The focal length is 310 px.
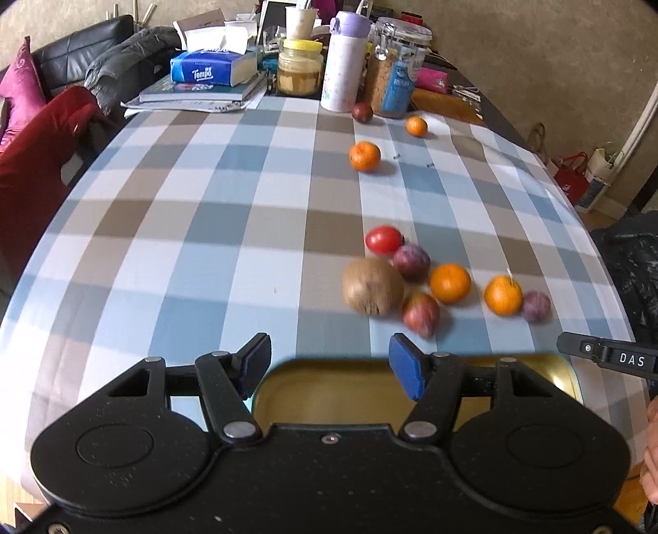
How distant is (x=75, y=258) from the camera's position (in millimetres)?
256

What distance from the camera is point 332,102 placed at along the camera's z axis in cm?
49.1

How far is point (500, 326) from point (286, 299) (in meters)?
0.221

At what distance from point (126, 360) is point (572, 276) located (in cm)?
55.5

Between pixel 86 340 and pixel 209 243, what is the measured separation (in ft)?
0.529

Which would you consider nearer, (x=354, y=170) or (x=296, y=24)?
(x=354, y=170)

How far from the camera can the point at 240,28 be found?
43.9 centimetres

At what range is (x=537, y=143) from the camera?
1.603m

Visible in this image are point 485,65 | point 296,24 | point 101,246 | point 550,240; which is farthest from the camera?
point 485,65

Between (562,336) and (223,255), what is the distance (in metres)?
0.324

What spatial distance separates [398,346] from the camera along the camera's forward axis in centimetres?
12.4

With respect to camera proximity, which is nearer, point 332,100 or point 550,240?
point 550,240

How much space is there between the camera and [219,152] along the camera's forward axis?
0.389 m

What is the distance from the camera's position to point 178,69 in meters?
0.473

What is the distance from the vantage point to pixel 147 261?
0.892 ft

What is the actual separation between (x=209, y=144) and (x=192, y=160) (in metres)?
0.044

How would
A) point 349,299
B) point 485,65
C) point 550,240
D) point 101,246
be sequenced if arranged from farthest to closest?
point 485,65 → point 550,240 → point 101,246 → point 349,299

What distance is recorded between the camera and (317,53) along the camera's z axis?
47.3 cm

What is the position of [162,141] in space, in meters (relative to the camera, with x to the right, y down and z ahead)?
(-0.265, -0.198, 0.397)

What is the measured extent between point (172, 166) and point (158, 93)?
270mm

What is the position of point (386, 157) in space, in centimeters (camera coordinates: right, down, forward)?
(8.2, -16.5, 43.4)

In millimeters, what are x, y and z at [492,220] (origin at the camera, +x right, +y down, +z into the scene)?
(227, -67, 388)

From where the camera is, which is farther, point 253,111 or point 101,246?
point 253,111
